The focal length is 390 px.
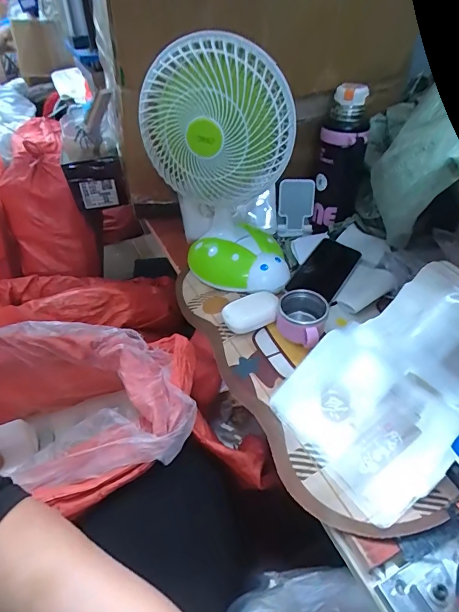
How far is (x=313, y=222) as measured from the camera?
75.4 cm

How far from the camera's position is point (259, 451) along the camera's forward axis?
22.09 inches

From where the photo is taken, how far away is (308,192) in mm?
727

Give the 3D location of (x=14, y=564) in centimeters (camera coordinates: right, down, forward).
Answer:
(-15.7, 18.9, 28.6)

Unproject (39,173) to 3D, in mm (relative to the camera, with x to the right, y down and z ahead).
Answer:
(-425, -295, 874)

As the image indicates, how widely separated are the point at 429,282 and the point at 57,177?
78.4 cm

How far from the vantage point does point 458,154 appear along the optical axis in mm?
345

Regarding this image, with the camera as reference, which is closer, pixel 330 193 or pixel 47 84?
pixel 330 193

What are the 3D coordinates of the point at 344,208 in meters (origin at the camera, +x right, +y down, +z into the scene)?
(0.217, -0.184, 0.739)

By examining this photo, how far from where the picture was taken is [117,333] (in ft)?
1.991

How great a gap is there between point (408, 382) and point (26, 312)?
67.7 centimetres

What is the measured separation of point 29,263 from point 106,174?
0.354m

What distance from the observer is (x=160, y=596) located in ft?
0.936

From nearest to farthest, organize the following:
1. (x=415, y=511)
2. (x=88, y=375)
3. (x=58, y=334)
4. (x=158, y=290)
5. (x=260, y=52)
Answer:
(x=415, y=511) < (x=260, y=52) < (x=58, y=334) < (x=88, y=375) < (x=158, y=290)

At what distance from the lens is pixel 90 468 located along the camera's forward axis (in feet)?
1.628

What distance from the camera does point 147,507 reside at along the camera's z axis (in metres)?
0.515

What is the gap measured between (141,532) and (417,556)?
0.331m

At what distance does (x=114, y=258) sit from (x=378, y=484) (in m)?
1.314

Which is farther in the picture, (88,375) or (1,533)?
(88,375)

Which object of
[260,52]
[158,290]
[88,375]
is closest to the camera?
[260,52]

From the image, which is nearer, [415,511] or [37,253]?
[415,511]

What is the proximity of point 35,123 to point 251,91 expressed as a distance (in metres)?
0.830

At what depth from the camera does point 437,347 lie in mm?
474
